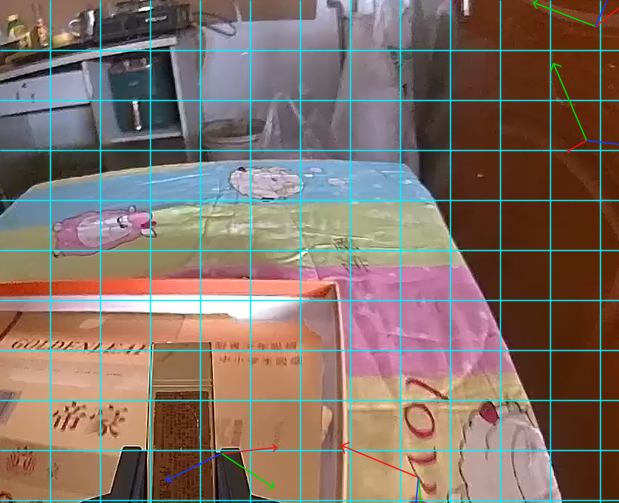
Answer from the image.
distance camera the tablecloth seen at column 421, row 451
approximately 9.8 inches
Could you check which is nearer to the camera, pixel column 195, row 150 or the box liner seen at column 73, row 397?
the box liner seen at column 73, row 397
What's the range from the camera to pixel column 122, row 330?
approximately 12.7 inches
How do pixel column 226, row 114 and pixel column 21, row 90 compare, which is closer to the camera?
pixel column 21, row 90
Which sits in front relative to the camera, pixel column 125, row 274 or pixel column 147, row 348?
pixel column 147, row 348
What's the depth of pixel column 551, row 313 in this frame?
approximately 25.6 inches
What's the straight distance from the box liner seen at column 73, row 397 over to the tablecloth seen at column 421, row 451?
approximately 8.6 inches
